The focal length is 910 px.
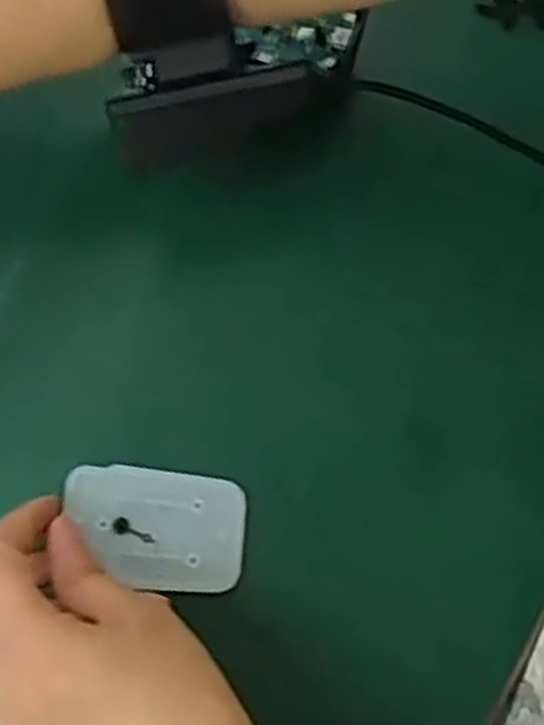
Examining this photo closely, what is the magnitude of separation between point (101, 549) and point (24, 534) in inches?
1.50

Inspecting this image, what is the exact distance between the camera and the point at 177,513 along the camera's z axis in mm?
350

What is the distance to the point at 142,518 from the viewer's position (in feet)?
1.143

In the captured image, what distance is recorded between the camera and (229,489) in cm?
35.5

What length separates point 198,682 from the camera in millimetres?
280

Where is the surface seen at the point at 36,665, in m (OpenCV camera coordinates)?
(-0.073, 0.094, 0.276)

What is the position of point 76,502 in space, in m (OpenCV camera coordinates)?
(-0.076, 0.055, 0.347)

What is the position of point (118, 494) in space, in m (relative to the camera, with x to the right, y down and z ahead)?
(-0.060, 0.051, 0.349)

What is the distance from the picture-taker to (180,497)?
0.351 meters

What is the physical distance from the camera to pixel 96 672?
0.273 m

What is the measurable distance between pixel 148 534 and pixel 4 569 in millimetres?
67

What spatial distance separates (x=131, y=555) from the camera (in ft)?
1.126

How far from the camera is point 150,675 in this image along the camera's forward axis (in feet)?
0.902

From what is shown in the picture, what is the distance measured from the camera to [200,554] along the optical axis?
34.8 cm
